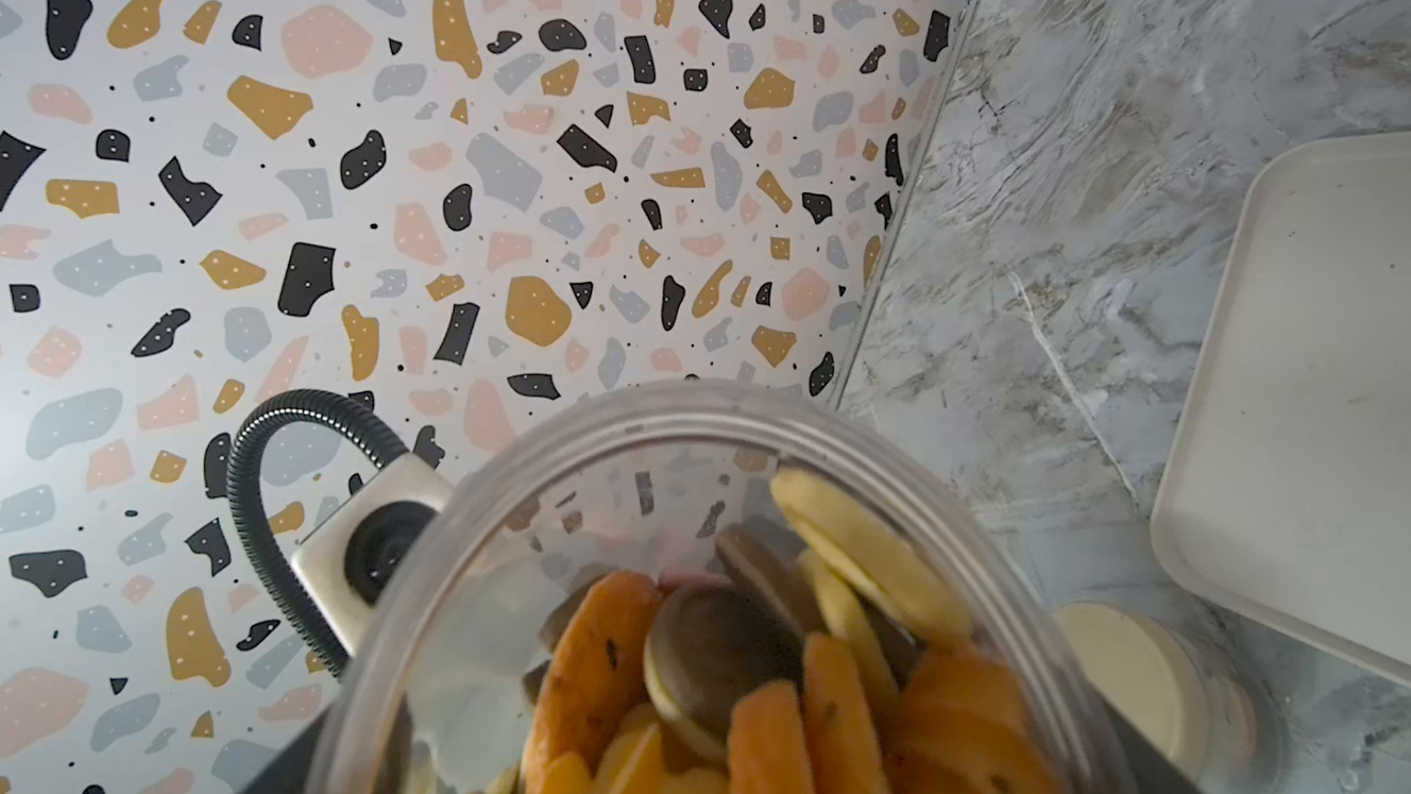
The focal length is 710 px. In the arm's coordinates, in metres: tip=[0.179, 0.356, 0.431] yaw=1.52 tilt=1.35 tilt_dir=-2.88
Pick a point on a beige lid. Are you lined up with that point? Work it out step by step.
Beige lid: at (1133, 659)
Spot straight below the gripper: (722, 705)
Offset right in the picture ≈ -0.083 m, ignoring height (the point only appears right of the landing spot because of the viewpoint)
Offset up in the picture ≈ 0.079 m
Picture right, in the arm's axes = (cos(yaw), sin(yaw)) = (cos(1.52), sin(1.52)) = (0.051, 0.999)
Picture up, in the arm's axes = (-sin(yaw), cos(yaw)) = (-0.999, 0.051)
Move = offset right × picture right + offset up × picture up = -0.083 × (0.051, 0.999) + 0.079 × (-0.999, 0.051) = (-0.083, -0.079) m
Target = tip + move = (0.179, 0.356) + (-0.083, -0.079) = (0.096, 0.277) m
Distance to move = √((-0.083)² + (-0.079)²) = 0.115 m
Lined up (within 0.02 m)? 0.115 ≥ 0.02, so no
